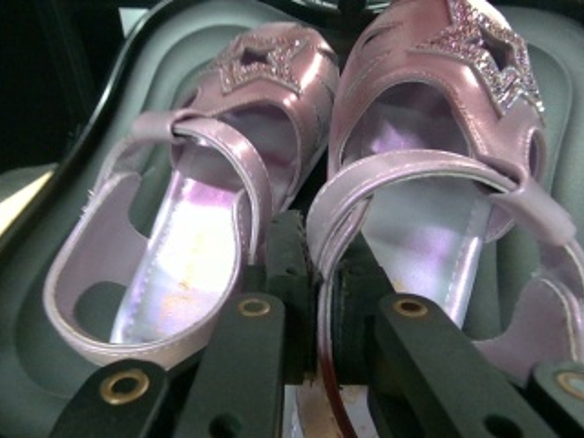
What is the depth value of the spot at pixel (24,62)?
That's 158.3 centimetres.
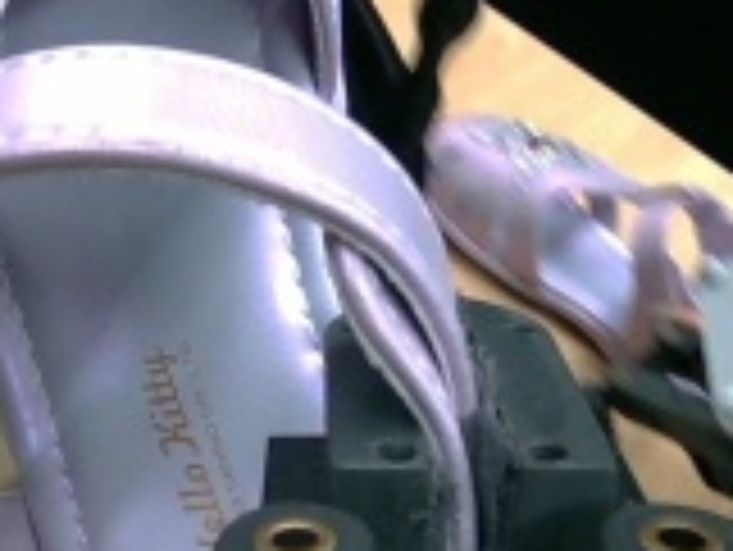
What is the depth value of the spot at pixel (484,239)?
That's 39.7 centimetres.
